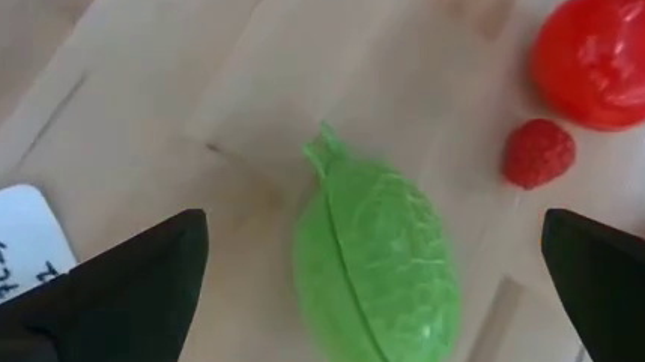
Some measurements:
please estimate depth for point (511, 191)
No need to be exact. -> 7 inches.
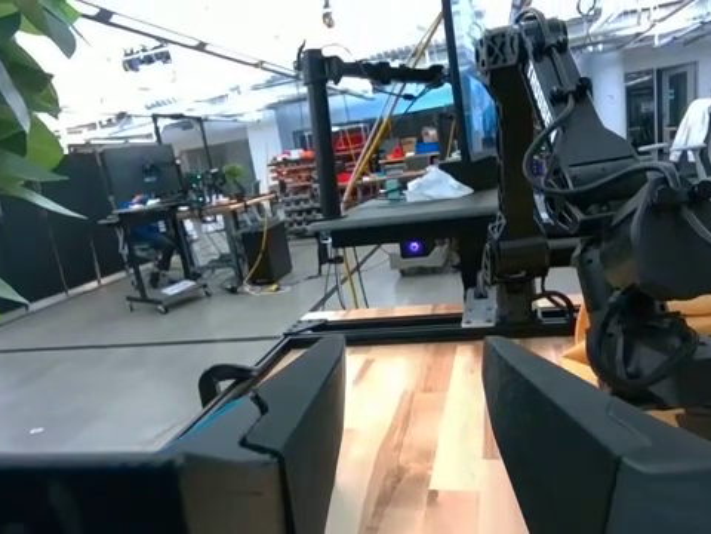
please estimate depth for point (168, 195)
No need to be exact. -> 192 inches.
